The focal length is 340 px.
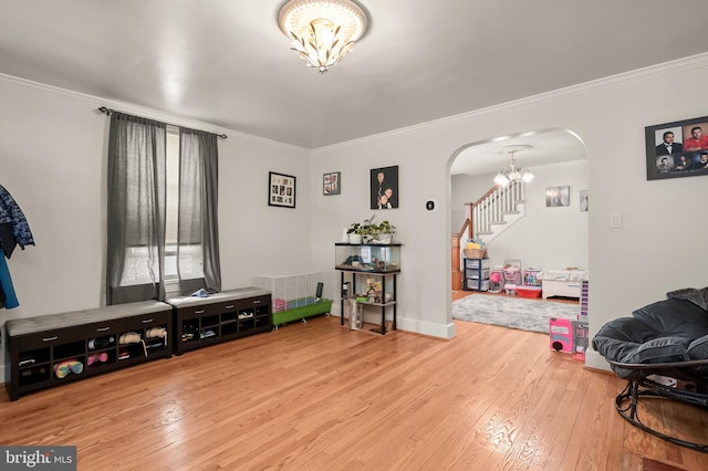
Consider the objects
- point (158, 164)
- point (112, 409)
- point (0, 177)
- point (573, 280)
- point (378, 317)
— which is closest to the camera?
point (112, 409)

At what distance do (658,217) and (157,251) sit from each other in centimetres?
473

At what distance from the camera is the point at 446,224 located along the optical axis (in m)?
4.09

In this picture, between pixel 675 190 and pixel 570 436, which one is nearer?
pixel 570 436

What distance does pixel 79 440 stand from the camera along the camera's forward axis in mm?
2051

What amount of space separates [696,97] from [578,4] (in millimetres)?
1536

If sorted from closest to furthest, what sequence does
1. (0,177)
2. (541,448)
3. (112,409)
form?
(541,448), (112,409), (0,177)

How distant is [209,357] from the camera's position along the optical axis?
3.46 meters

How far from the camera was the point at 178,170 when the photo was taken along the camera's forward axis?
156 inches

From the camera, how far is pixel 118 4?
1969 mm

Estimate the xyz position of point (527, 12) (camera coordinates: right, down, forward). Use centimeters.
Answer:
(105, -135, 205)

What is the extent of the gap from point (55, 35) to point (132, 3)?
799 mm

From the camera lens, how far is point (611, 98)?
9.79 ft

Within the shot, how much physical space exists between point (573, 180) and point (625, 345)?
562 centimetres

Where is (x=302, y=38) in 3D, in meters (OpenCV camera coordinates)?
(-0.32, -1.22, 2.10)

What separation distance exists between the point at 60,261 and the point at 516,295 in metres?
7.07

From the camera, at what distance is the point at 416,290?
432 cm

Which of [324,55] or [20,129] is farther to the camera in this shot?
[20,129]

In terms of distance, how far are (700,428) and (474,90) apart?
2988 millimetres

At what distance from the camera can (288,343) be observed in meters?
3.90

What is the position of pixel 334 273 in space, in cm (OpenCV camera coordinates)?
(-30, 59, 525)

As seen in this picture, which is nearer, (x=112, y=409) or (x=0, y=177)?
(x=112, y=409)

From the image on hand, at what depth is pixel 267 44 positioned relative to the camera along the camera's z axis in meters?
2.39
